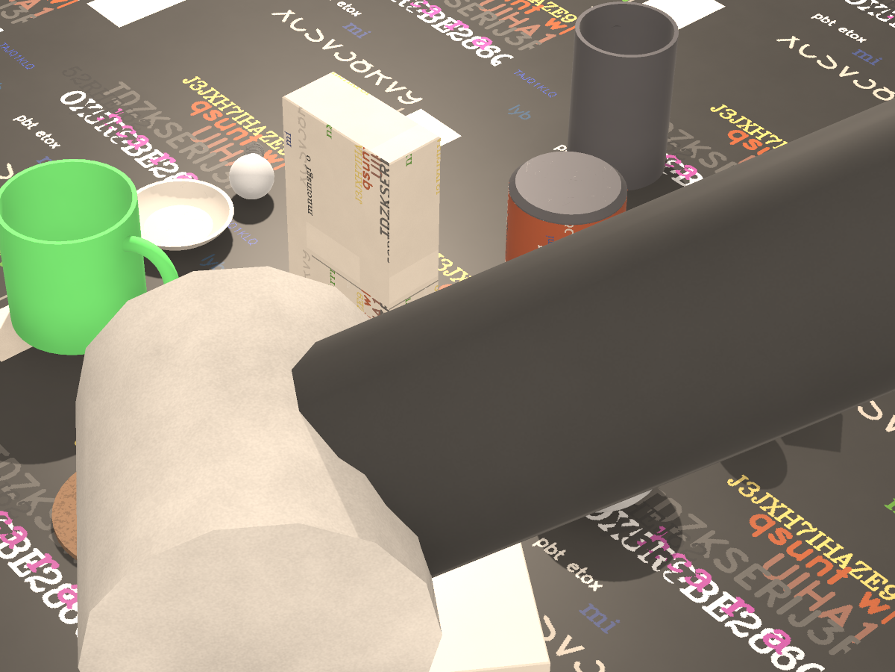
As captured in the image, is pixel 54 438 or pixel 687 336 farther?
pixel 54 438

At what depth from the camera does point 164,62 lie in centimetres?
159.1

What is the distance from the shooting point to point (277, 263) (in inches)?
55.39

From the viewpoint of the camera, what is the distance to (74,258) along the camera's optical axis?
1.283 metres

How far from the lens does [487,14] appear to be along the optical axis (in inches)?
64.98

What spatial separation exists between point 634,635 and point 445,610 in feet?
0.436

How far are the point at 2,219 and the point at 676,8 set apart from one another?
61.7 cm

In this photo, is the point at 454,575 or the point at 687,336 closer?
the point at 687,336

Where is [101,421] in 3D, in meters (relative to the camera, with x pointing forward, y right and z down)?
(0.579, -0.096, 0.024)

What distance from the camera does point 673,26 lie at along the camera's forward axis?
1.435 metres

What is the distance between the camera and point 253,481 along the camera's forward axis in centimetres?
53.3

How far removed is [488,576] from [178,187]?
466mm

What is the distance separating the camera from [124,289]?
132.1 cm

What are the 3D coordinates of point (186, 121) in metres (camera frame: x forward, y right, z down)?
(1.532, -0.191, -0.157)

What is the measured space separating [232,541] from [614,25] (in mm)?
995

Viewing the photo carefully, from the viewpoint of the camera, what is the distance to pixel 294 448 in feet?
1.784
